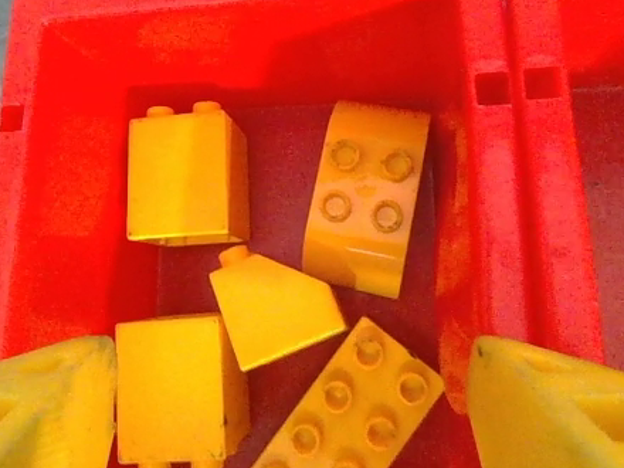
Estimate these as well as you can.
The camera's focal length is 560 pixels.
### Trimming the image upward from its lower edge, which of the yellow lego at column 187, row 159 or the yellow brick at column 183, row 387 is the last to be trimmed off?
the yellow lego

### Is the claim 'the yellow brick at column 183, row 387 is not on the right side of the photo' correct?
yes

